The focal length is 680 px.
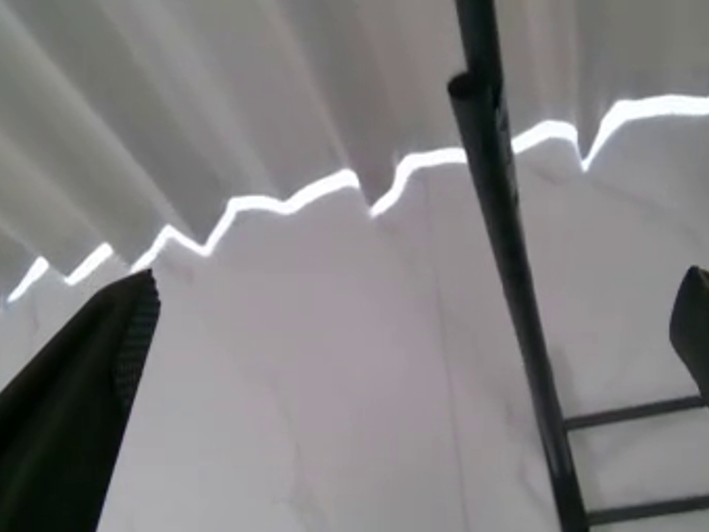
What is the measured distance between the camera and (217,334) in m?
1.31

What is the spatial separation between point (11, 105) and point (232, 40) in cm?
39.1

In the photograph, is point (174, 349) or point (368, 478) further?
point (174, 349)

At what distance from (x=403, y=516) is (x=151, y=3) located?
2.870 feet

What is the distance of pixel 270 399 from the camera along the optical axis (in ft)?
3.91

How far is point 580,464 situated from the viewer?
0.97m

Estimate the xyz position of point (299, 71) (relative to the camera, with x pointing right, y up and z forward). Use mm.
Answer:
(-90, 318, 1144)

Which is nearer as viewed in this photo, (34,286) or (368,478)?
(368,478)

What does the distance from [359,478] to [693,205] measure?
725mm

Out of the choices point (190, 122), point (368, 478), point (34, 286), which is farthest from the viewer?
point (34, 286)

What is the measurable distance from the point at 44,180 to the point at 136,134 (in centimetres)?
21.0

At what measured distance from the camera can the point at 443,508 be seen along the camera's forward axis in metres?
0.99

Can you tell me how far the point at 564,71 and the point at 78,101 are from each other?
831 millimetres

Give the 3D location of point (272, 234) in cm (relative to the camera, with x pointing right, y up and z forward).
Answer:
(-16.8, 6.2, 140.7)

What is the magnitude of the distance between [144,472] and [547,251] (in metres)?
0.81

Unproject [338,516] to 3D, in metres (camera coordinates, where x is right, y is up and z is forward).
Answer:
(-0.024, -0.391, 1.035)

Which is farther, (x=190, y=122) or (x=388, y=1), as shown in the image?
(x=190, y=122)

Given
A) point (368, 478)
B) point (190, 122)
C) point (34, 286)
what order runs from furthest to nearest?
point (34, 286) > point (190, 122) > point (368, 478)

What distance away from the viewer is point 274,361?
1235 millimetres

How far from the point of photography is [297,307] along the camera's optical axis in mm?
1287

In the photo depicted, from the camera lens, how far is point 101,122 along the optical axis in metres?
1.20

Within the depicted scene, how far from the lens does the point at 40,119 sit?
46.92 inches

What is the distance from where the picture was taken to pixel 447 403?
42.95 inches
